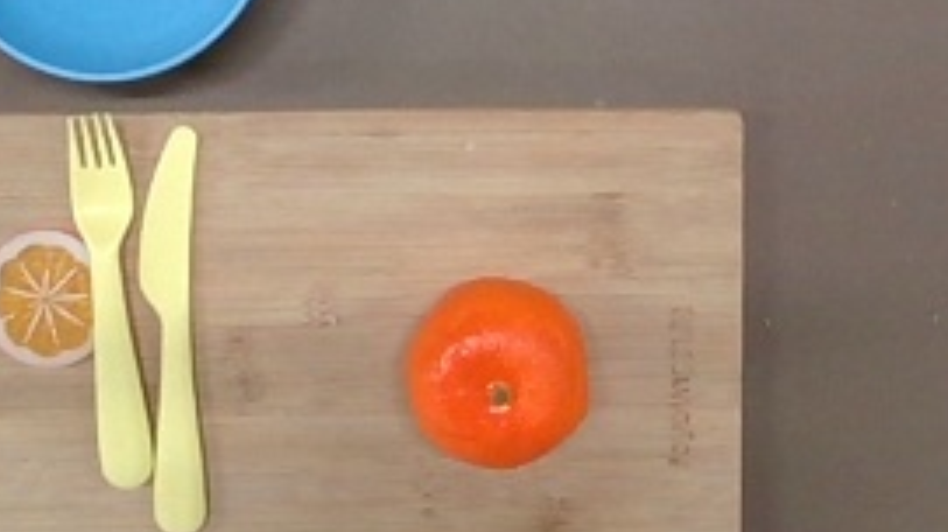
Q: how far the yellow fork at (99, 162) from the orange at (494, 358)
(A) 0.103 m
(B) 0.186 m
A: (B)
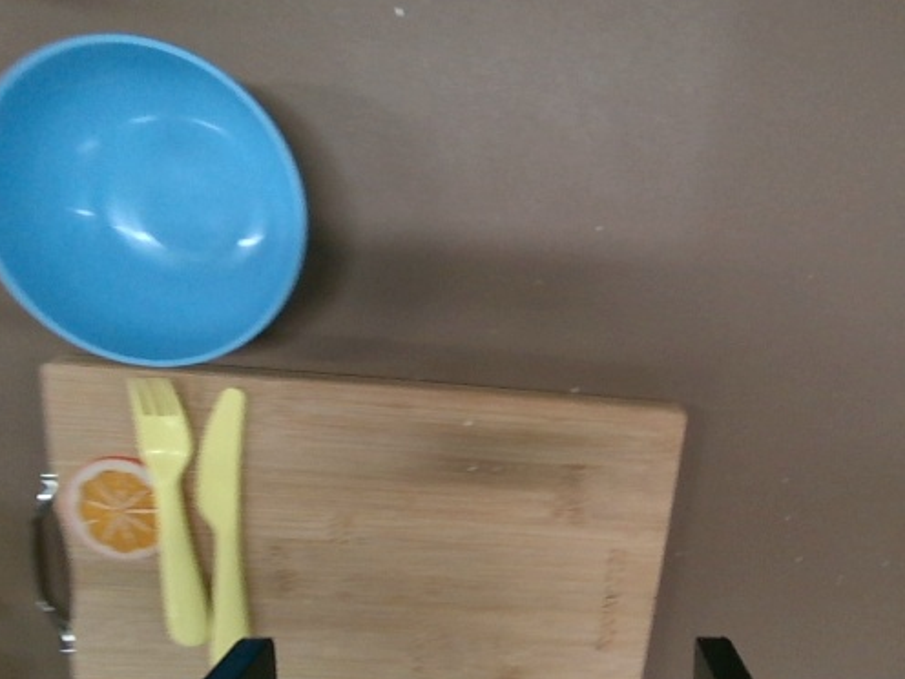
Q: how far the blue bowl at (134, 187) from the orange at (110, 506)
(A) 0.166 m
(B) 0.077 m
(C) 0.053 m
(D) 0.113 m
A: (A)
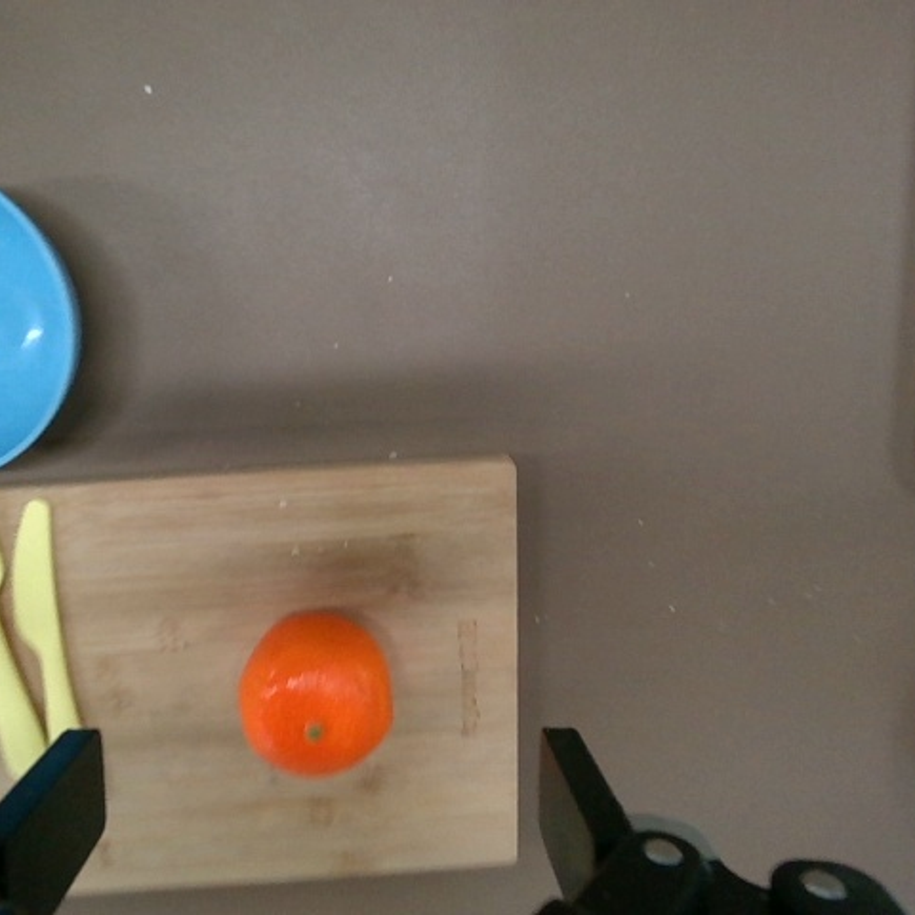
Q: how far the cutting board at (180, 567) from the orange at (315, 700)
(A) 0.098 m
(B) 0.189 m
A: (A)
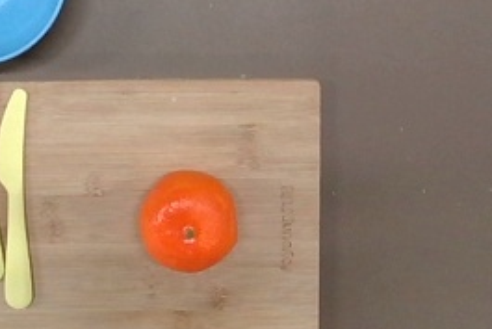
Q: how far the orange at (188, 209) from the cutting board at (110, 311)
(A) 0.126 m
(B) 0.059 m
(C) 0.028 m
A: (A)
